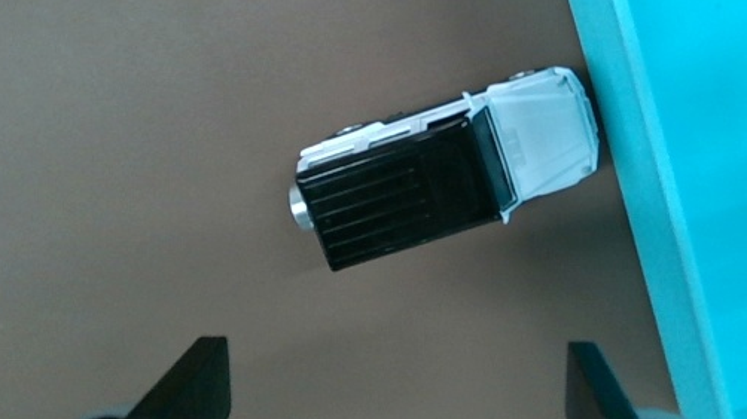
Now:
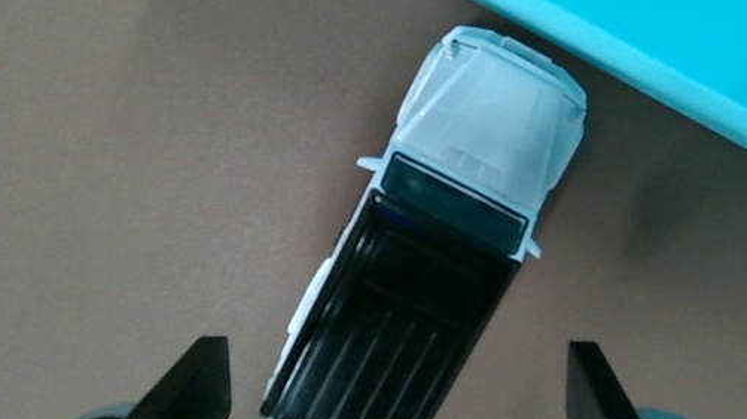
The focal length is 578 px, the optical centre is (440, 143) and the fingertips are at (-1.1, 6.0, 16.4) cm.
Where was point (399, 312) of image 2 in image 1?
[422, 188]
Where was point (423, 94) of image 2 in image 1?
[525, 89]
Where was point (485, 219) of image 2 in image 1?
[500, 181]
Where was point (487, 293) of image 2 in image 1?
[471, 218]
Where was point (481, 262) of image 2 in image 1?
[484, 200]
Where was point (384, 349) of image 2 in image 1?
[397, 200]
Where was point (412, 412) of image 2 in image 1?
[378, 244]
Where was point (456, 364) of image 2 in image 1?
[422, 239]
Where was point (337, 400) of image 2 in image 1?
[345, 204]
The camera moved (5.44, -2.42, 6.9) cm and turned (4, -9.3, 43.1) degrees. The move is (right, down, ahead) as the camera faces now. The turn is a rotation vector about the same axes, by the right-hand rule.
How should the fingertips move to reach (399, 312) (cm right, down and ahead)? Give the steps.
In image 1: (422, 188)
Lens distortion: small
Without the rotation = (422, 188) rotated by (-4, 9.3, -43.1) degrees = (559, 192)
Parallax in x = 559 − 399 = 160 px
Pixels from centre = 559 − 440 = 119 px
Depth = (focal length × move right − pixels from centre × move ahead) / parallax = (578 × 5.44 − 119 × 6.9) / 160 = (3144.32 − 821.1) / 160 = 2323.22 / 160 = 14.5 cm
Right of the camera = (x − centre x) × depth / focal length = (399 − 440) × 14.5 / 578 = -1.0 cm
Down from the camera = (y − centre y) × depth / focal length = (312 − 143) × 14.5 / 578 = 4.2 cm
From the fingertips = (right, down, depth) − fingertips = (-1.0, 4.2, 14.5) − (-1.1, 6.0, 16.4) = (0.1, -1.8, -1.9) cm
Between the fingers? no
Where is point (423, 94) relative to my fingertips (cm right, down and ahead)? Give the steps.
In image 1: (525, 89)
Lens distortion: small
Without the rotation = (525, 89) rotated by (-4, 9.3, -43.1) degrees = (567, 46)
Parallax in x = 567 − 423 = 144 px
Pixels from centre = 567 − 440 = 127 px
Depth = (focal length × move right − pixels from centre × move ahead) / parallax = (578 × 5.44 − 127 × 6.9) / 144 = (3144.32 − 876.3) / 144 = 2268.02 / 144 = 15.8 cm
Right of the camera = (x − centre x) × depth / focal length = (423 − 440) × 15.8 / 578 = -0.5 cm
Down from the camera = (y − centre y) × depth / focal length = (94 − 143) × 15.8 / 578 = -1.3 cm
From the fingertips = (right, down, depth) − fingertips = (-0.5, -1.3, 15.8) − (-1.1, 6.0, 16.4) = (0.6, -7.3, -0.6) cm
Between the fingers? no
